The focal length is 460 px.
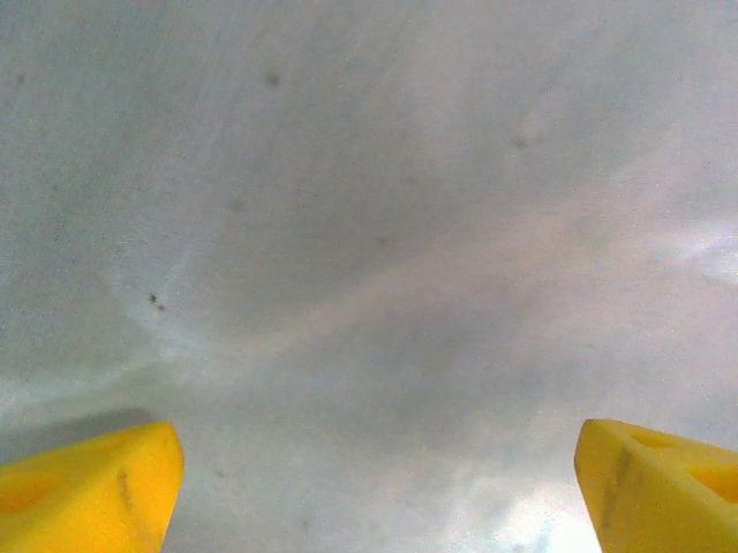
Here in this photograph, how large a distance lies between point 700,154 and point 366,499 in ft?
0.415

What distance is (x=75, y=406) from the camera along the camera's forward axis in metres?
0.095

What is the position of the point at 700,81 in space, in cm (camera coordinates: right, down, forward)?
(8.0, -4.7, 10.8)

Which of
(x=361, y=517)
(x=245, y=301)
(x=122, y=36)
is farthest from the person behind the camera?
(x=361, y=517)

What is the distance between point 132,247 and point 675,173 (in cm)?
12.9

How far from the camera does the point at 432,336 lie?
0.112 m

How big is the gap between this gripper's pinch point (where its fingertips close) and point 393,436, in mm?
27

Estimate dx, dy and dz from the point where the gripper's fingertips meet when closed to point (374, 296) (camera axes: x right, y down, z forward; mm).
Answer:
(-1, -30, 11)

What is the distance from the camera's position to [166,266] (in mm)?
91

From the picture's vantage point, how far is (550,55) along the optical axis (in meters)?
0.097

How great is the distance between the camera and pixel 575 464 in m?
0.095

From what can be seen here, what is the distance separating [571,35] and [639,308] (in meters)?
0.075

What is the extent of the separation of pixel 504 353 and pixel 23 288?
109 millimetres

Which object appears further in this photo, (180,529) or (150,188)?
(180,529)

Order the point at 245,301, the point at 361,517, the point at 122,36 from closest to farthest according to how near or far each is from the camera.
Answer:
the point at 122,36 < the point at 245,301 < the point at 361,517

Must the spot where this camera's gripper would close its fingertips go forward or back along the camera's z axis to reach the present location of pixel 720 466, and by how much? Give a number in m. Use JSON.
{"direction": "back", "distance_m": 0.023}

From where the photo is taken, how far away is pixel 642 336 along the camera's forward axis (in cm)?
13.0

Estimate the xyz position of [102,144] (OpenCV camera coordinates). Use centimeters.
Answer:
(-4.9, -2.4, 8.2)

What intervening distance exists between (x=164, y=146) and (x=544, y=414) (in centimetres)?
11.9

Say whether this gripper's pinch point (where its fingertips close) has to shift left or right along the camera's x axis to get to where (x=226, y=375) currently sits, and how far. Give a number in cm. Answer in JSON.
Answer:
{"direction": "left", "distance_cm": 3.4}

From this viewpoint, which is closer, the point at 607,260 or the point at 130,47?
the point at 130,47

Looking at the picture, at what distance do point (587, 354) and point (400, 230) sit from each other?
68mm

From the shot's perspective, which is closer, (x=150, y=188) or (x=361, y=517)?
(x=150, y=188)

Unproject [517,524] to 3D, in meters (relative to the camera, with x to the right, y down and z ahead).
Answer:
(0.047, 0.079, 0.143)

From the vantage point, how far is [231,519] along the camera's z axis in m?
0.115

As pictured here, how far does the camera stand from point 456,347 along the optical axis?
0.115 meters

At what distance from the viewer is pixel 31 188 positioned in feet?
0.266
